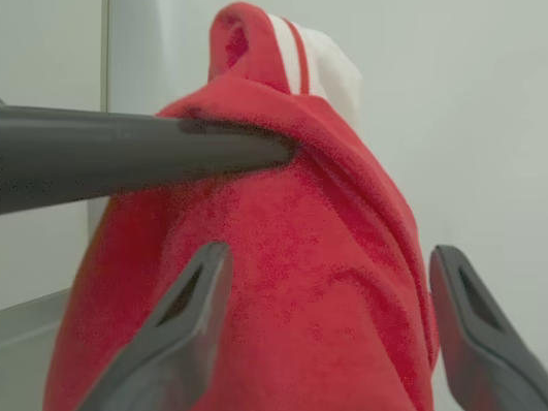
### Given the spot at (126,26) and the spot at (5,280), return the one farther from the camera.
the spot at (126,26)

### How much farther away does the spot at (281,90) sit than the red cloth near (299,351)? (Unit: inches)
1.2 inches

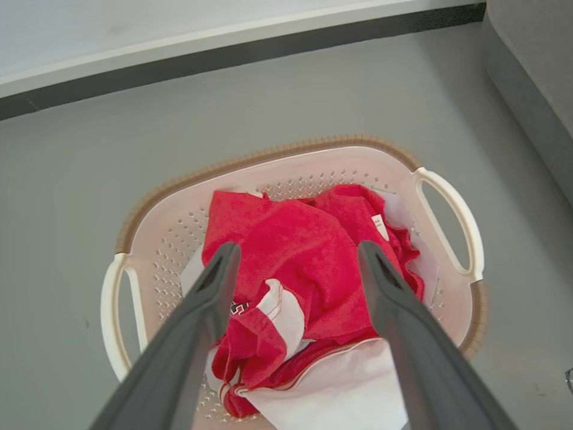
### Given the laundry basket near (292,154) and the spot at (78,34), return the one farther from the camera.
the spot at (78,34)

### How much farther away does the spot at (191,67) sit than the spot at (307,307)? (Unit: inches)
10.4 inches

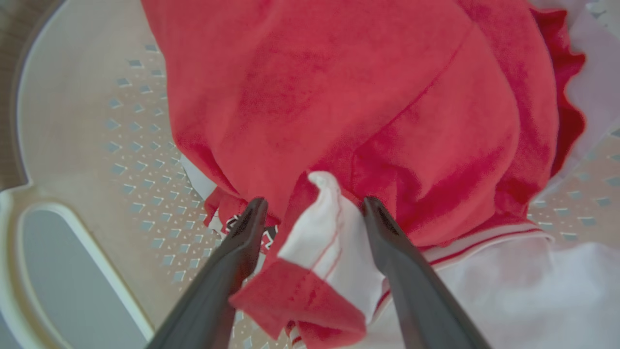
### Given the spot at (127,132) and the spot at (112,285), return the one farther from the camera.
the spot at (127,132)

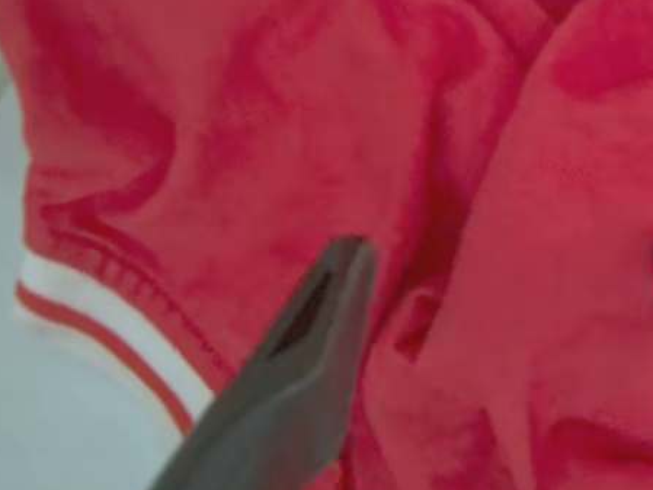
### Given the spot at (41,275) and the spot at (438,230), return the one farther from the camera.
the spot at (41,275)

